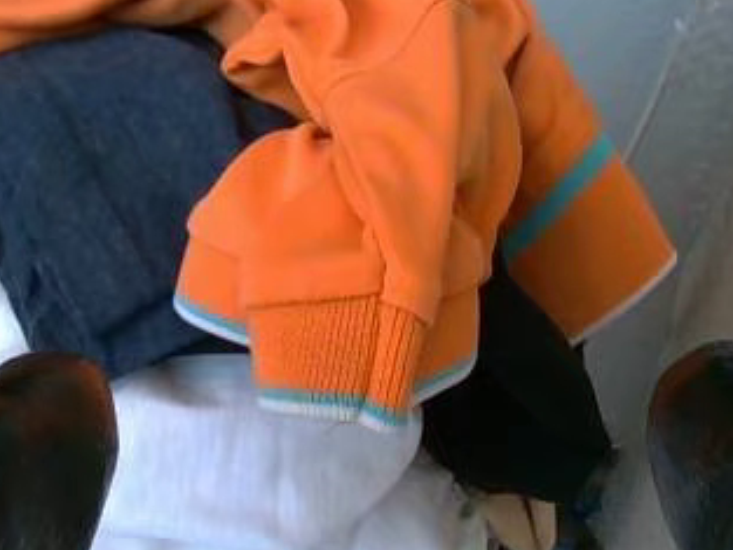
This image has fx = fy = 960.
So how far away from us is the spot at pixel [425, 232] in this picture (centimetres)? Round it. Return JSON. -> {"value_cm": 20}
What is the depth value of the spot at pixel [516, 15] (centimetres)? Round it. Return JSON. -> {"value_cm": 30}
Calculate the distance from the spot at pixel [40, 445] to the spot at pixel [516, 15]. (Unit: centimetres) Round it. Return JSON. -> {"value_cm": 25}
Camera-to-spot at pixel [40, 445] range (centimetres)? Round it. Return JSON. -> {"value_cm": 8}
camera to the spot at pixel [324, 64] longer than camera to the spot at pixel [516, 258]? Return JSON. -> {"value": false}
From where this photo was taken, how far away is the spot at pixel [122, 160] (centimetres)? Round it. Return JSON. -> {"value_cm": 27}
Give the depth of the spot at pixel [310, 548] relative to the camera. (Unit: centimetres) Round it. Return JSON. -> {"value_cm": 27}
